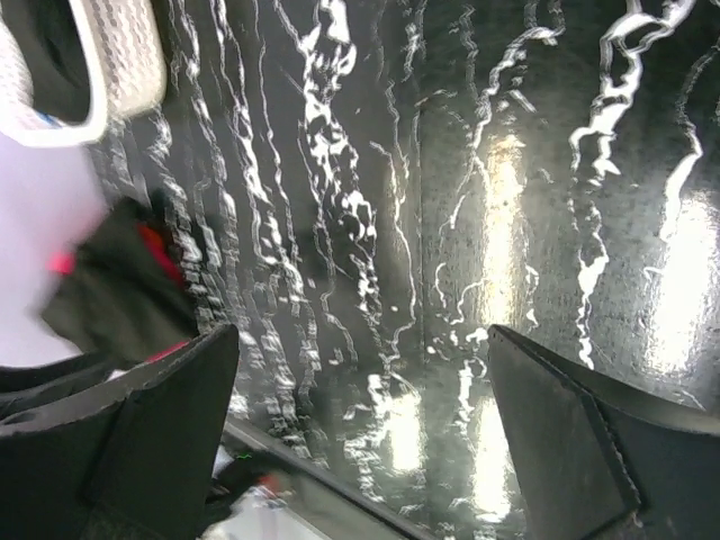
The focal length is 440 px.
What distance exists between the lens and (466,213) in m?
0.32

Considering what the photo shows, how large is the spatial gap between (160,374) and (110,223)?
57.5 cm

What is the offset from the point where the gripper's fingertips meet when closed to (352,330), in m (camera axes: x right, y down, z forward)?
(-0.010, 0.037, 0.298)

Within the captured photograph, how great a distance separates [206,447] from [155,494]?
0.03 metres

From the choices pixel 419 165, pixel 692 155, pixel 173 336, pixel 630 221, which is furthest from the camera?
pixel 173 336

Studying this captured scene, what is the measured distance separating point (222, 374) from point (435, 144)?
23.7cm

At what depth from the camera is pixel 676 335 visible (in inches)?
10.43

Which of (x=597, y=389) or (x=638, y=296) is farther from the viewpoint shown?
(x=638, y=296)

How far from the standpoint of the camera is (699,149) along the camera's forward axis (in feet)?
0.74

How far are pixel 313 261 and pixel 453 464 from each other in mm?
245

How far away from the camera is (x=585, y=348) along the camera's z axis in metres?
0.30

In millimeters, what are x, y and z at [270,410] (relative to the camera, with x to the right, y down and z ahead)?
(-134, 192, 626)

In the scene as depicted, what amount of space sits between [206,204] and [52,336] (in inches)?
17.19

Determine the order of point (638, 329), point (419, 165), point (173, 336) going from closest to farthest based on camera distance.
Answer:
point (638, 329), point (419, 165), point (173, 336)

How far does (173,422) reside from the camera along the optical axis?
3.93 inches

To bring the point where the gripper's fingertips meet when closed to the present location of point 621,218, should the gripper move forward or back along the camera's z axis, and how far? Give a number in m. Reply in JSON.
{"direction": "forward", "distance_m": 0.110}

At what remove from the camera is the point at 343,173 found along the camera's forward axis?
14.77 inches

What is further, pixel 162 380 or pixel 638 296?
pixel 638 296

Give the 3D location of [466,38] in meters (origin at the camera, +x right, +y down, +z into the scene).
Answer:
(0.064, -0.147, 0.273)

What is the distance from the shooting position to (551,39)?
245 mm

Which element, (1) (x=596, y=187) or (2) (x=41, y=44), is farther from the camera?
(2) (x=41, y=44)

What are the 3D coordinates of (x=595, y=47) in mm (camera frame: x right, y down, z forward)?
(125, -122, 235)

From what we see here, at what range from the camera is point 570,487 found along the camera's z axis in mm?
89

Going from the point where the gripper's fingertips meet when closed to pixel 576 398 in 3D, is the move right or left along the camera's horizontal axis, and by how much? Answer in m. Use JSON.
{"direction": "right", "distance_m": 0.043}

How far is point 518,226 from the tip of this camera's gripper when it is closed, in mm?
192

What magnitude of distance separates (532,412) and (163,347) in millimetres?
623

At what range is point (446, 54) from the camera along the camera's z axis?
0.932 ft
